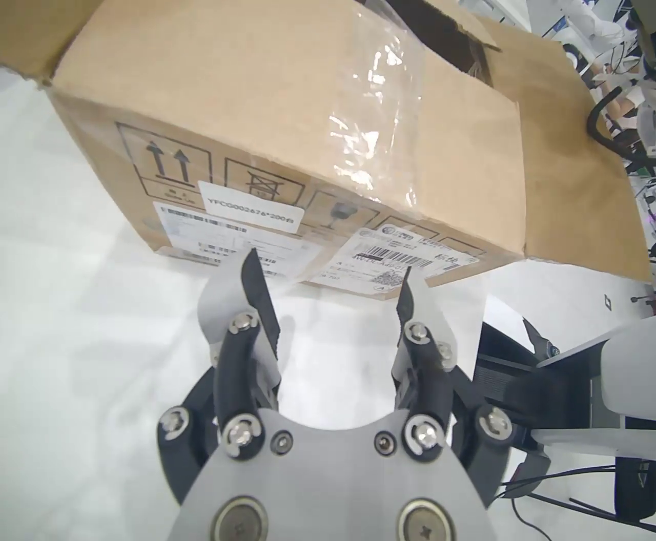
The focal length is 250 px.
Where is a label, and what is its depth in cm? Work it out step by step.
Location: (222, 202)
Edges: (201, 196), (300, 221)
Span in pixels = √((300 − 201)² + (221 − 196)²) = 102 px
True span ≈ 5.1 cm
Depth = focal length × true span ÷ span in pixels = 250 × 5.1 ÷ 102 = 12.5 cm
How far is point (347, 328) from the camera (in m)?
0.26
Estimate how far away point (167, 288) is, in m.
0.21
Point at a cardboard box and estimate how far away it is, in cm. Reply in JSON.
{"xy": [304, 130], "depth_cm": 10.1}
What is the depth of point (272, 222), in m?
0.14
